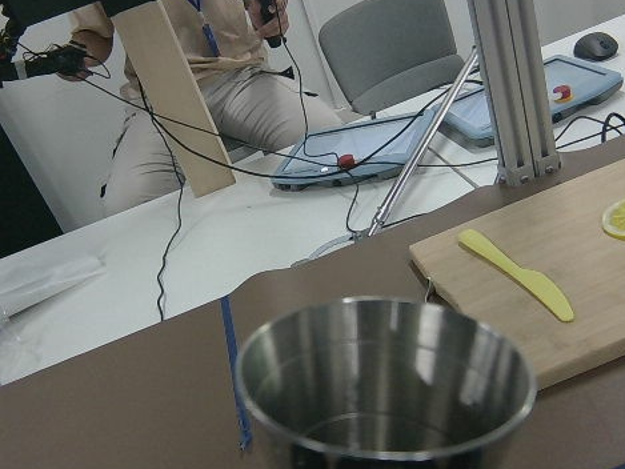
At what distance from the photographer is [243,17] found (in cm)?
162.7

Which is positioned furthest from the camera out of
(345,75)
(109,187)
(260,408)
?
(345,75)

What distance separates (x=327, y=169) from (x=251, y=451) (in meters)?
0.696

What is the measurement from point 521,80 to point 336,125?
0.680 metres

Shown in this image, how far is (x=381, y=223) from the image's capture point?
944 mm

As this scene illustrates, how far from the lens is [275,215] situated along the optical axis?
1129 mm

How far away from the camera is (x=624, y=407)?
17.31 inches

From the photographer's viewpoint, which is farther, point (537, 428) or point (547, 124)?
point (547, 124)

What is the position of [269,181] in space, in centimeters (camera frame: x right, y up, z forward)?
(-8.7, 10.8, 126.9)

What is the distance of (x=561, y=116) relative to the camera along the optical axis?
3.500 feet

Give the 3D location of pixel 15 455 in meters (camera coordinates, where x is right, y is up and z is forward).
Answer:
(-0.292, -0.217, 0.616)

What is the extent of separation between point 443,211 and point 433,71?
1.375 metres

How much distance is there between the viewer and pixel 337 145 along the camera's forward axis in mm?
1224

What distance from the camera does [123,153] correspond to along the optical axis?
153.3 centimetres

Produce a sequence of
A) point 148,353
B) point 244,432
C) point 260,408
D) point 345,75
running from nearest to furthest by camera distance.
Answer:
point 260,408, point 244,432, point 148,353, point 345,75

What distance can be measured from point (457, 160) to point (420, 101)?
1.021 feet

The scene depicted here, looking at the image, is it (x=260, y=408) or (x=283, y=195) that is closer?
(x=260, y=408)

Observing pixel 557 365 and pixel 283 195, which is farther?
pixel 283 195

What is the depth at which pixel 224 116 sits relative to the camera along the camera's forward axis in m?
1.636

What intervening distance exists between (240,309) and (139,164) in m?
0.893

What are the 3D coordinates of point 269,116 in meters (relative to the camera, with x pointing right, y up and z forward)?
(-0.106, 0.293, 1.532)

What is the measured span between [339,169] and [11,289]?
2.010ft

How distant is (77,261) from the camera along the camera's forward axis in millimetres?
1173
